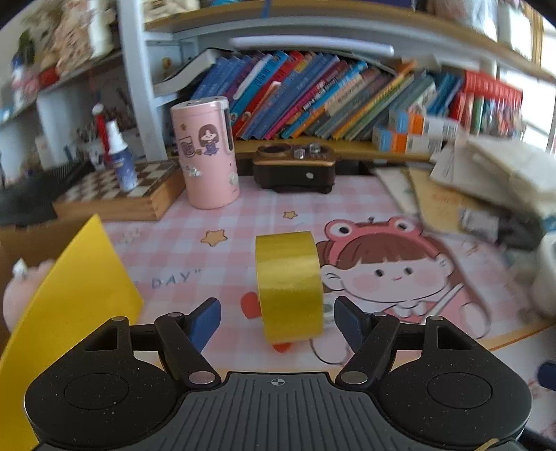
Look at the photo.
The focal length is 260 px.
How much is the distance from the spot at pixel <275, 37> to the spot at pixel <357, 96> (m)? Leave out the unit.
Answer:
0.193
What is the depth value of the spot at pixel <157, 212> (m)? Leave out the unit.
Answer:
0.360
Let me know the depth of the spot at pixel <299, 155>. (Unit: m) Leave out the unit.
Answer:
0.377
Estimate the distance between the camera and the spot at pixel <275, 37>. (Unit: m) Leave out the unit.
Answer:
0.349
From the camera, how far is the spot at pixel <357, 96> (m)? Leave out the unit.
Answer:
0.434
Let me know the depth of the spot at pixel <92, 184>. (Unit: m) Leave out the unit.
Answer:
0.406
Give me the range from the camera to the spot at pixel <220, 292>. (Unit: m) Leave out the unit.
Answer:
0.257
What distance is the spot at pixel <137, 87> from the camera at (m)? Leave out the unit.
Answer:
0.358
